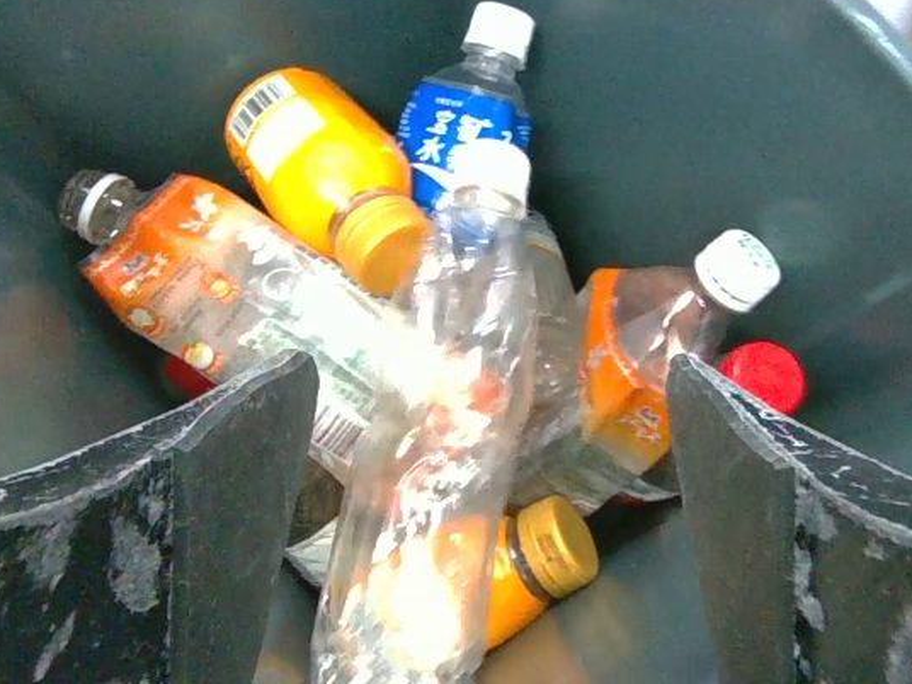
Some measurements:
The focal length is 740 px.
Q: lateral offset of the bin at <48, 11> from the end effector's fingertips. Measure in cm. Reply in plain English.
Just about 16.9 cm to the left.
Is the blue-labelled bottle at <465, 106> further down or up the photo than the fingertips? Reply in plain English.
In the photo, the blue-labelled bottle at <465, 106> appears further up.
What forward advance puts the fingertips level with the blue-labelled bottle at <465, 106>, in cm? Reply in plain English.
Still 20.2 cm.
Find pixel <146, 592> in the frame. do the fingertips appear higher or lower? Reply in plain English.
The fingertips are higher in the frame.
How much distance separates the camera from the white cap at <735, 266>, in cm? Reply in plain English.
Approximately 29.7 cm.
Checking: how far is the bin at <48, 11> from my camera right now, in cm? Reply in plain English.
26.7 cm, roughly.
